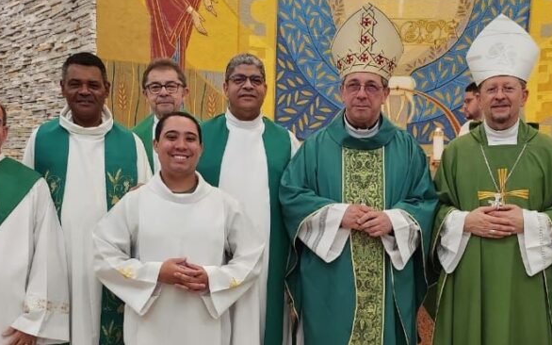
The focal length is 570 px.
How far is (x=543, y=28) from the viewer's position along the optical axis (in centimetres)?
749

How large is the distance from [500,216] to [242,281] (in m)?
1.17

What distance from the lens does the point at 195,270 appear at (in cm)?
243

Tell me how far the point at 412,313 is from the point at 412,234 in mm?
419

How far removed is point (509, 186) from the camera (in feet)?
8.49

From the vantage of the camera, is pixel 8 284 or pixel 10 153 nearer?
pixel 8 284

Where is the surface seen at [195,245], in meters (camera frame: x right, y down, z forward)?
(-0.36, 0.33, 2.53)

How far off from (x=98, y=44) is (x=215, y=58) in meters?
1.54

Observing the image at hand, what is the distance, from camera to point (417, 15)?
26.1 feet

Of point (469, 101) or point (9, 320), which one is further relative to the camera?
point (469, 101)

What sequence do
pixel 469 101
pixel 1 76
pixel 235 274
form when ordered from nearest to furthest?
pixel 235 274 < pixel 469 101 < pixel 1 76

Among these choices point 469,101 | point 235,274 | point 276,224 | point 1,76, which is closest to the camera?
point 235,274

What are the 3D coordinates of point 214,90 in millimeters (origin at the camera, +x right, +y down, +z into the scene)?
(-853, -1137, 7929)

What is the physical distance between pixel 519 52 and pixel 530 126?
1.30 ft

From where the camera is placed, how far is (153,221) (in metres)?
2.52

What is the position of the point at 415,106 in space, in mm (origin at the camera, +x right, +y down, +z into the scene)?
(1944, -917, 7884)

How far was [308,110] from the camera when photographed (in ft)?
26.4

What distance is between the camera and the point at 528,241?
2.47 m

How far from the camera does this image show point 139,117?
7507 millimetres

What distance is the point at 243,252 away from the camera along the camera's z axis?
2.57 meters

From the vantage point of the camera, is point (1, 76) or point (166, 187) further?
point (1, 76)

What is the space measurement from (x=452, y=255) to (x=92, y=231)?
1.66 m

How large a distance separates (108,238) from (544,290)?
1969mm
